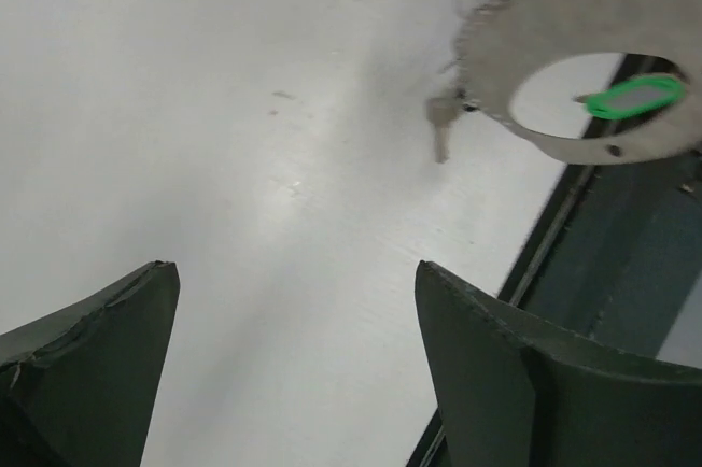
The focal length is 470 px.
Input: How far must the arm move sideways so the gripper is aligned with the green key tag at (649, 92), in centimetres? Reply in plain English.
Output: The lateral offset of the green key tag at (649, 92) from the gripper fingertips is 17.8 centimetres to the right.
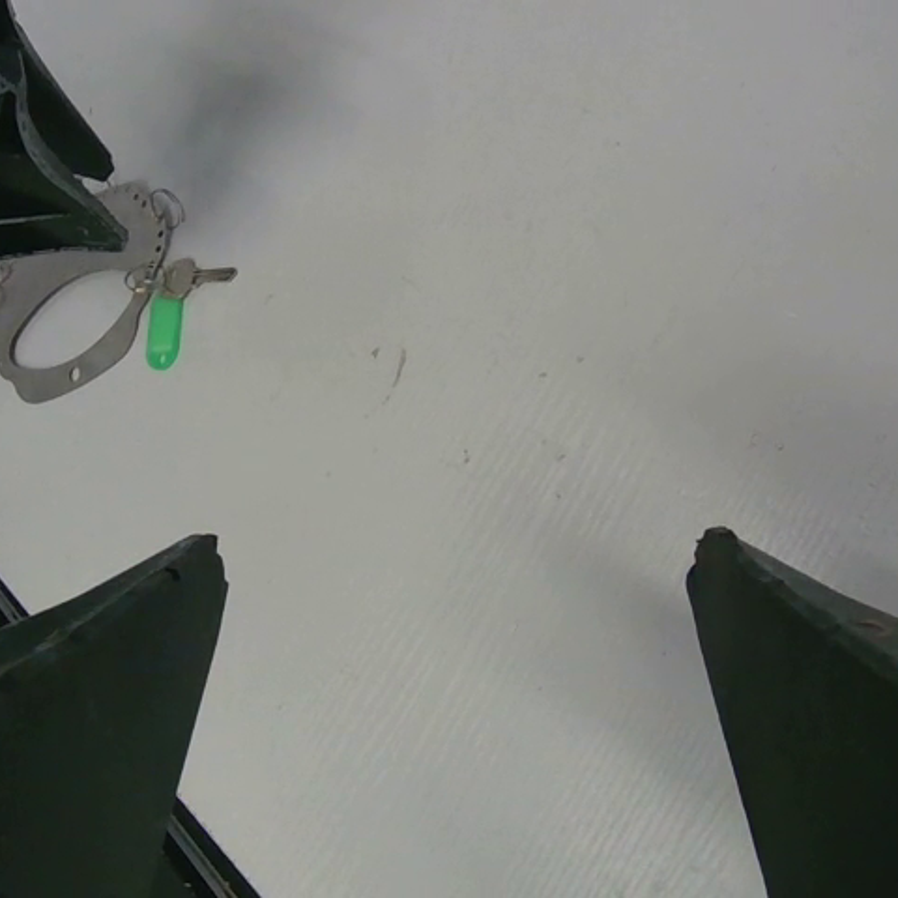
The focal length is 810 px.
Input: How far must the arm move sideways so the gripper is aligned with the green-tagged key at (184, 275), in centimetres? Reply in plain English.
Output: The lateral offset of the green-tagged key at (184, 275) from the gripper fingertips is 15.6 centimetres to the left.
